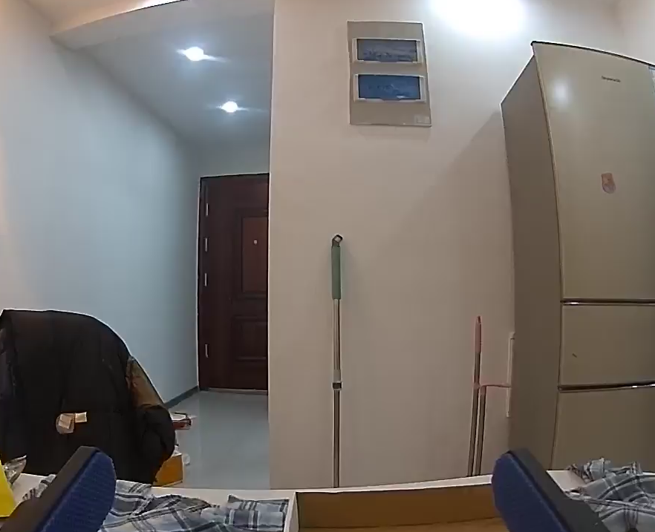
the spot at pixel (396, 30) vs the spot at pixel (216, 517) nearer = The spot at pixel (216, 517).
farther object (the spot at pixel (517, 116) | the spot at pixel (463, 41)) = The spot at pixel (463, 41).
range to the spot at pixel (360, 255) = 1.73 m.
the spot at pixel (513, 122) camera range = 1.57 m.
depth of the spot at pixel (454, 152) = 1.74 m.
